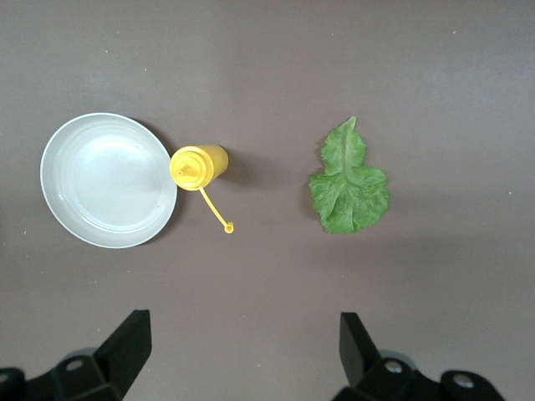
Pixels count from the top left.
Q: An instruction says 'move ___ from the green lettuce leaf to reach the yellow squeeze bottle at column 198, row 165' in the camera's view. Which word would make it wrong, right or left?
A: right
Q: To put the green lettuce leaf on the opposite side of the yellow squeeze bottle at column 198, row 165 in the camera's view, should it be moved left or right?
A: left
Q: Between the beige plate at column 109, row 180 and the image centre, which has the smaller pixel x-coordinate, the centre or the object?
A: the object
